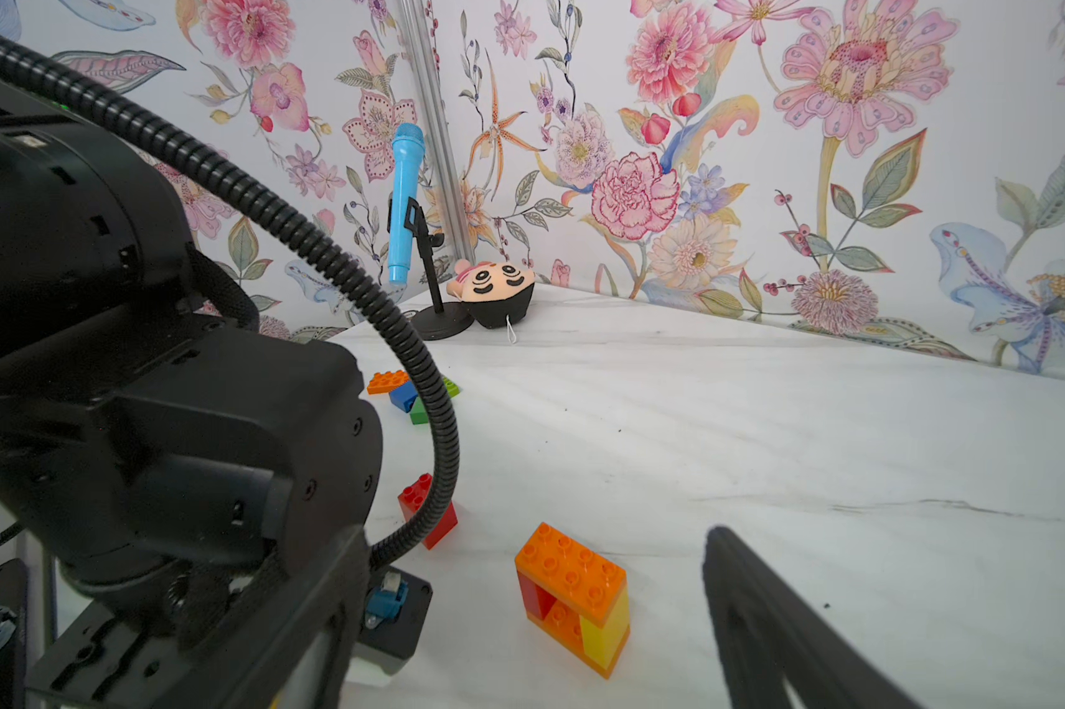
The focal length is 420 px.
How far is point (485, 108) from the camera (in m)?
0.784
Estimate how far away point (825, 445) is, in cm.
38.2
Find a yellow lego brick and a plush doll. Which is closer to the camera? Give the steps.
Yellow lego brick: pixel (599, 637), depth ≈ 23.9 cm
Plush doll: pixel (492, 287), depth ≈ 63.3 cm
Comparison: 23.9 < 63.3
Closer to the camera: yellow lego brick
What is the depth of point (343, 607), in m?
0.082
